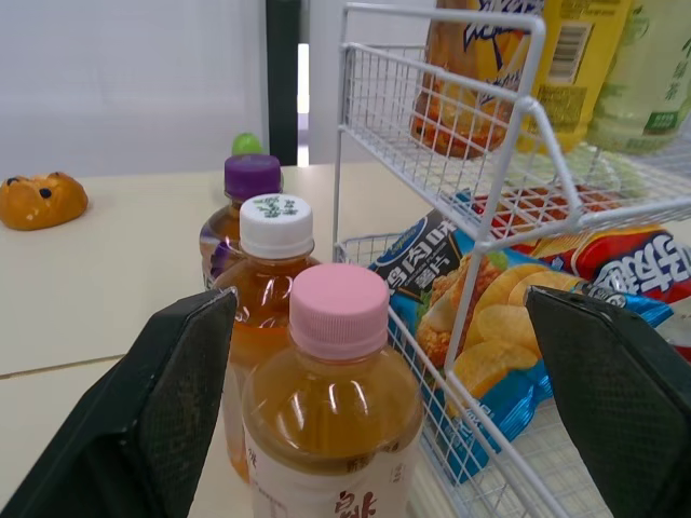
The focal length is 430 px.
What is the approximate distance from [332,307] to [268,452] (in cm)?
5.0

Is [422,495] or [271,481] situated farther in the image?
[422,495]

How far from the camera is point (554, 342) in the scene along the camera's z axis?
8.9cm

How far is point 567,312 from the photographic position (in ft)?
0.278

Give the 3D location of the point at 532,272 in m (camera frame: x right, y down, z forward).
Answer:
(0.104, 0.008, 0.236)

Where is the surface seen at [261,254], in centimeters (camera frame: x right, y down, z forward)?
(-3.4, -0.1, 16.8)

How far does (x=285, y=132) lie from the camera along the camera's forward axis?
0.799 m

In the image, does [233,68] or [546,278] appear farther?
[233,68]

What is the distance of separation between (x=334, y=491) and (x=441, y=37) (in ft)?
0.724

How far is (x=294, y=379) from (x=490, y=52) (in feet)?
0.645

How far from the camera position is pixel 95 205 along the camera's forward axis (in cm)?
51.3

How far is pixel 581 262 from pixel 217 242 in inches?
8.81

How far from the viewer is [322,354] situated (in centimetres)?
12.2

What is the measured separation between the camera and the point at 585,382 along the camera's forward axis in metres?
0.078

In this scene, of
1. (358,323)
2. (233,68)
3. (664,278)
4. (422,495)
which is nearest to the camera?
(358,323)

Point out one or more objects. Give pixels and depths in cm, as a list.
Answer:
- pink-capped bottle (336, 409): 12.5 cm

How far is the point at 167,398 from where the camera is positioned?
0.063m

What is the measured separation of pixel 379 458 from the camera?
127 millimetres
